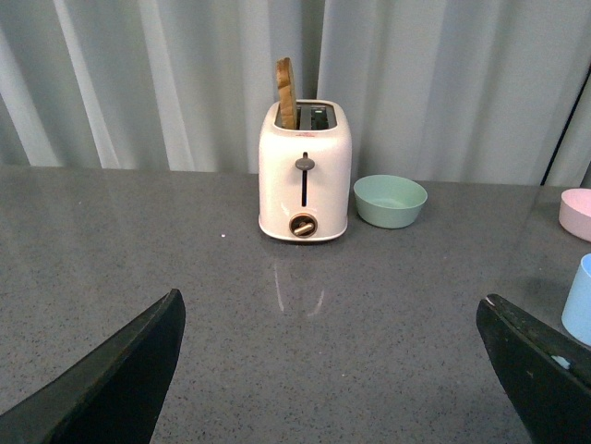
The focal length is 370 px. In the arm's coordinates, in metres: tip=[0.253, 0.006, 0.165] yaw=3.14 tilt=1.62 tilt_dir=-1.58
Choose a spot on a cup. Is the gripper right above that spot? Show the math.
Cup: at (577, 307)
Where the gripper would land: below the image
Gap right in the image ≈ 0.310 m
Gap up in the image ≈ 0.234 m
Image right, in the arm's axes = (cos(yaw), sin(yaw)) = (cos(3.14), sin(3.14)) = (-1.000, 0.002)
Image up, in the arm's axes = (-sin(yaw), cos(yaw)) = (-0.002, -1.000)
Move = gap right × image right + gap up × image up = 0.310 × (-1.000, 0.002) + 0.234 × (-0.002, -1.000) = (-0.310, -0.233) m
Goal = tip + move = (0.253, 0.006) + (-0.310, -0.233) = (-0.057, -0.227) m
Length of the move = √((-0.310)² + (-0.233)²) = 0.388 m
Lined up (within 0.02 m)? 0.388 ≥ 0.02, so no
